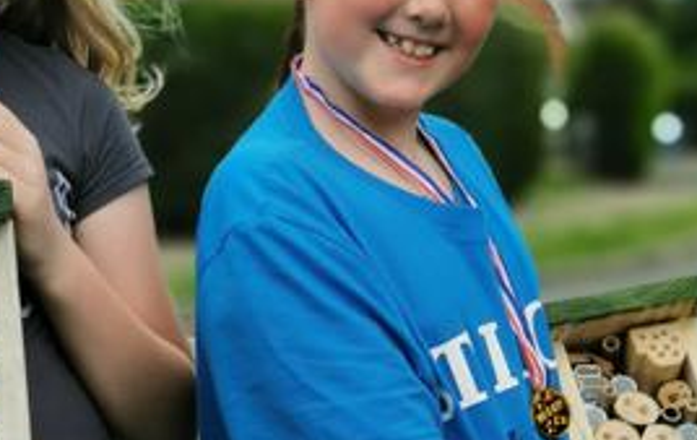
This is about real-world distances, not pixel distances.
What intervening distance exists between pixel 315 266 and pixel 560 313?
1.15 ft

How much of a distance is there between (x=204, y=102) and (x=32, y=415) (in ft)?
47.7

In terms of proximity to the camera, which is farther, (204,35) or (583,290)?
(204,35)

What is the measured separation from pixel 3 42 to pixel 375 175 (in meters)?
0.48

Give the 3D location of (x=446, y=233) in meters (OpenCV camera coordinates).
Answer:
(0.11, 0.01, 1.87)

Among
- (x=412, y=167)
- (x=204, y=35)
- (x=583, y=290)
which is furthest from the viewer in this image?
(x=204, y=35)

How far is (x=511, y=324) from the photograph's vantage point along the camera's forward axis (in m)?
1.88

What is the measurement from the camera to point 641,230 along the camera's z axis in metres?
17.0

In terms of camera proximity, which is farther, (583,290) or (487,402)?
(583,290)

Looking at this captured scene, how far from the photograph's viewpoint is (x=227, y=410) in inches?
70.1

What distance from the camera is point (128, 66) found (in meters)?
2.16

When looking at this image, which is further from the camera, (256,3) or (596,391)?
(256,3)

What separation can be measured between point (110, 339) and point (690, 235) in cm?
1605

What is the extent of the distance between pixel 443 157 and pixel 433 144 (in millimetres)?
21

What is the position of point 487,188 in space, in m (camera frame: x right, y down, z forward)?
(0.17, -0.04, 2.07)

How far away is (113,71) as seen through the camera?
2.13 m

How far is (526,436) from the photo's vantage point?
185 centimetres

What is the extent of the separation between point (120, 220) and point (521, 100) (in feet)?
56.4

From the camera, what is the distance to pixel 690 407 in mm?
2035

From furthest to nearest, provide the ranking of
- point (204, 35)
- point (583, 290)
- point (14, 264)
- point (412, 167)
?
point (204, 35) → point (583, 290) → point (412, 167) → point (14, 264)

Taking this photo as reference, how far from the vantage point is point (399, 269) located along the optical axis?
5.92ft

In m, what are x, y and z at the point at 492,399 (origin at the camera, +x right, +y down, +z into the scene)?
(0.15, 0.19, 1.82)

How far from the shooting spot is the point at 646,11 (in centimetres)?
6754
